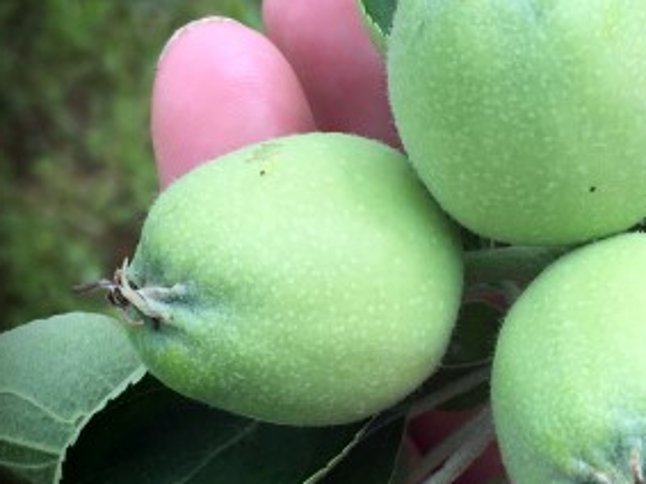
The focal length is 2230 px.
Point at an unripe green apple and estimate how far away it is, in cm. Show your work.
Position in the image: (293, 279)
Opposite edges: (115, 302), (462, 261)
Size in the image = √((462 - 115)² + (302 - 261)²) = 349 px
Real size ≈ 3.5 cm
Depth = focal length × real size / size in the image = 2230 × 3.5 / 349 = 22.4 cm
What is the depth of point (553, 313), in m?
0.221
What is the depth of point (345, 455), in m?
0.253
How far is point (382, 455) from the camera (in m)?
0.253
